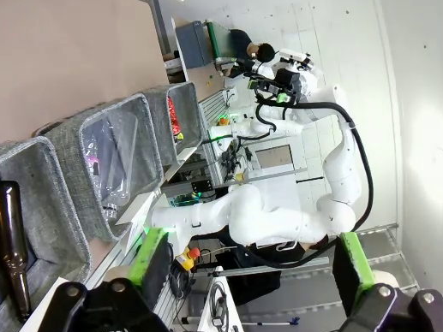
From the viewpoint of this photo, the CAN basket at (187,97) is 3.5 ft away.
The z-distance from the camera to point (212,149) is 7.2 ft.
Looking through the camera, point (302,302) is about 10.2 ft away.
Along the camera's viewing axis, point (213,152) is 7.2 ft out.
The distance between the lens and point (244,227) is 3.3 ft.
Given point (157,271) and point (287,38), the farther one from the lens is point (287,38).
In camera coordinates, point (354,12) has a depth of 10.2 ft.
